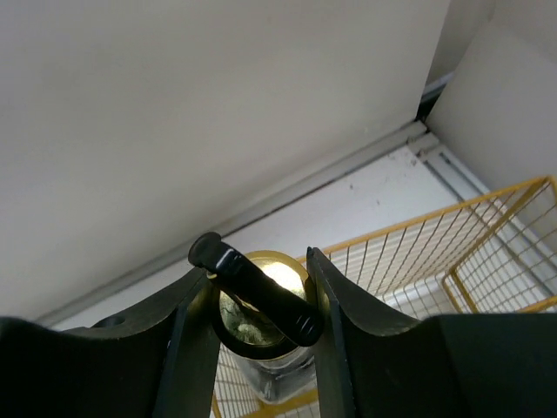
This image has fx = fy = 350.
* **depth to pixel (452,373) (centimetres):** 3.2
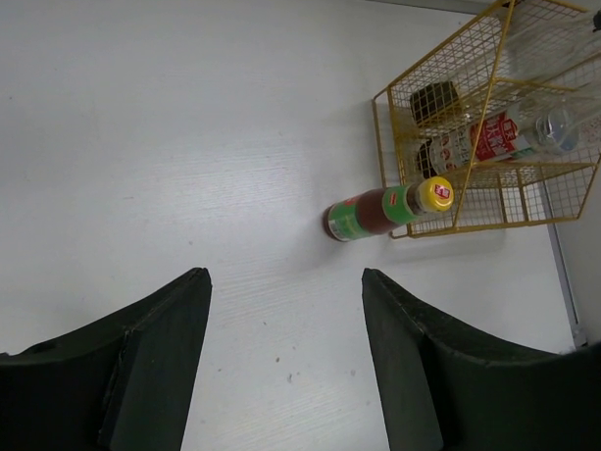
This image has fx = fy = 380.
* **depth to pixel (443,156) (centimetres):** 50.3
